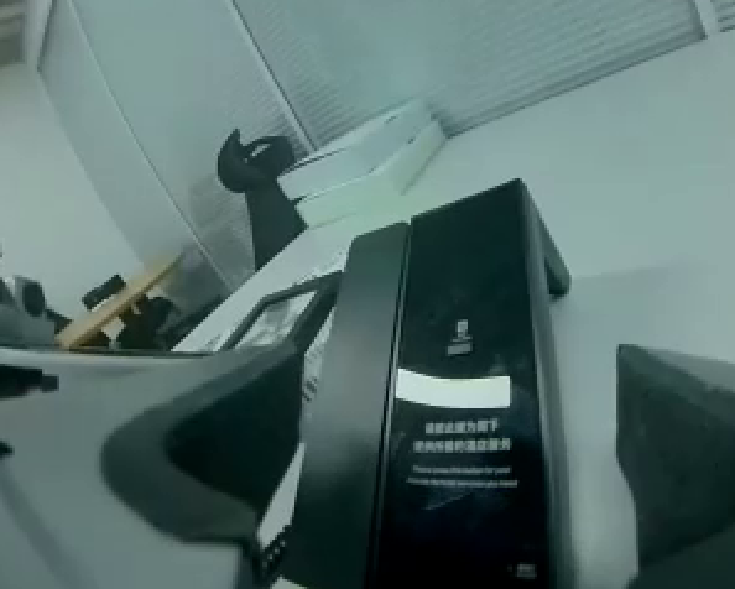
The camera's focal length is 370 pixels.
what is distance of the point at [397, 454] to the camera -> 16 cm
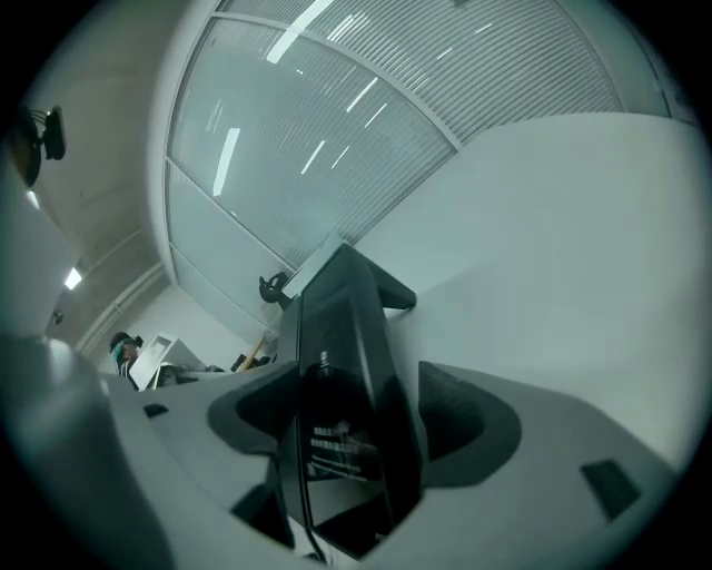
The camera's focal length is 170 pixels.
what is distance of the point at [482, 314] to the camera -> 11 cm
